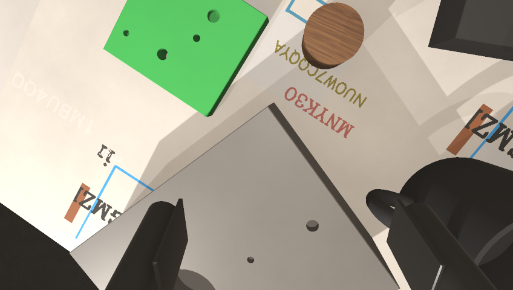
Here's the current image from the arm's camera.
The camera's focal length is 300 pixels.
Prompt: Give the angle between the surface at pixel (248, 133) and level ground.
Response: 0°

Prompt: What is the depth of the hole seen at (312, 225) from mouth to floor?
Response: 0.6 centimetres

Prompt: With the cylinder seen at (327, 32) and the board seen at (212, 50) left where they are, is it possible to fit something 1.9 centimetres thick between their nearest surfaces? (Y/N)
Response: Y

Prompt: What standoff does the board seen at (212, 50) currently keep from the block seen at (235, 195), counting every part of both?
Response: 2.0 centimetres

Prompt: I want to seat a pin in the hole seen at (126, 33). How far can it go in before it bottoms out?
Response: 0.5 centimetres

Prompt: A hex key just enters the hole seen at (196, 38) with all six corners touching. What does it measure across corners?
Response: 0.5 centimetres

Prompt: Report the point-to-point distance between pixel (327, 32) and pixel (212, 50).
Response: 7.9 centimetres

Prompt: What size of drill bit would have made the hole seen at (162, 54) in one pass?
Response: 0.8 centimetres

